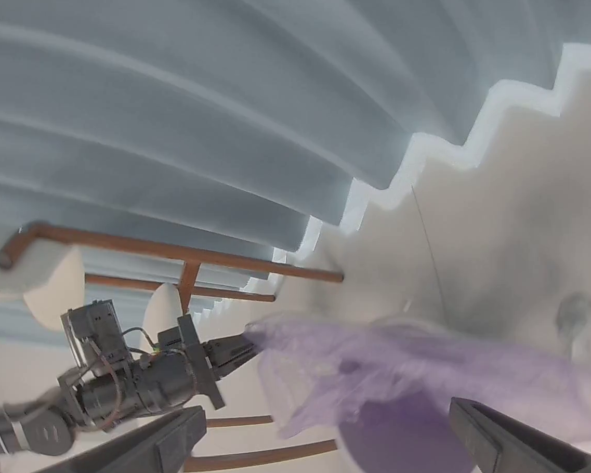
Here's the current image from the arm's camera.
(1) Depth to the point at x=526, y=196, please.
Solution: 0.382 m
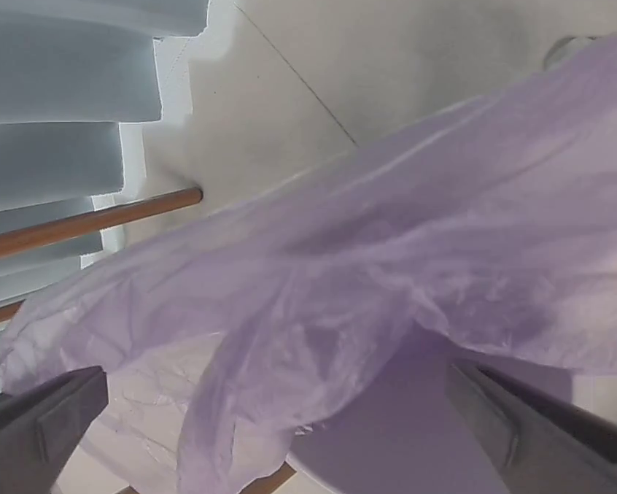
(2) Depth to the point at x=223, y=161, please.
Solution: 0.559 m
